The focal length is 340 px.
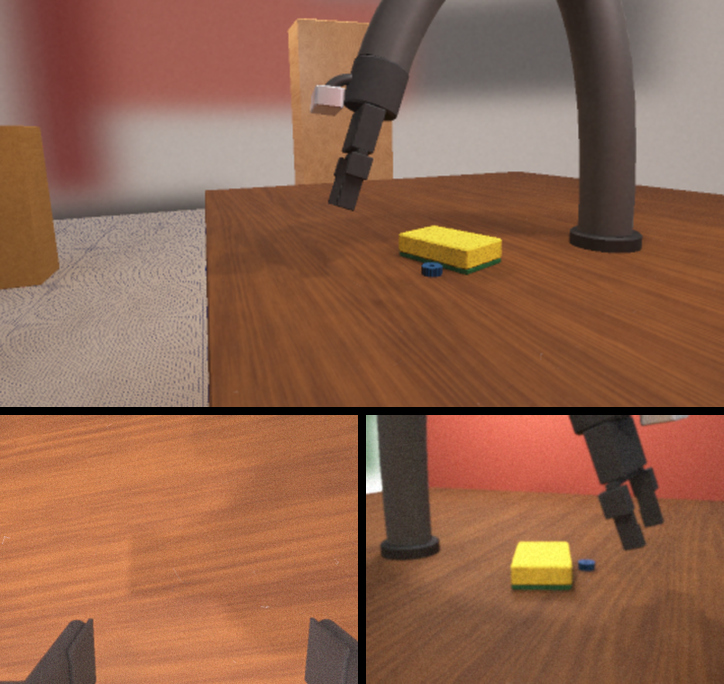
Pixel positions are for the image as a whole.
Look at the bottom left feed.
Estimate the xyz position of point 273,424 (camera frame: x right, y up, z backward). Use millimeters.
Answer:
(55, 72, -198)

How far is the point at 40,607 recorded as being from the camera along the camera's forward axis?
193 mm

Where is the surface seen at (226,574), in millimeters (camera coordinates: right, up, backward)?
(26, -14, -186)

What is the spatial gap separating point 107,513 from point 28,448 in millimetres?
67

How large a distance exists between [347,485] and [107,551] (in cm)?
13.9

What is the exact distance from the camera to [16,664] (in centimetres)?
18.8

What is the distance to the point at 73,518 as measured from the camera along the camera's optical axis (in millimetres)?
200

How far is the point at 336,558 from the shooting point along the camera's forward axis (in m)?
0.18

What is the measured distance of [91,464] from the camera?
0.20m

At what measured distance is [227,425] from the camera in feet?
0.66

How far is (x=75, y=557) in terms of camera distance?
0.20 metres

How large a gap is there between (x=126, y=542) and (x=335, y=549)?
0.380 ft

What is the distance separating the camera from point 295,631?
177 mm

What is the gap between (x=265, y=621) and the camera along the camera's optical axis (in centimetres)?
18.0

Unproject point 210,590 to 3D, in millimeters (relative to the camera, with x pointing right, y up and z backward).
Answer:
(17, -23, -185)
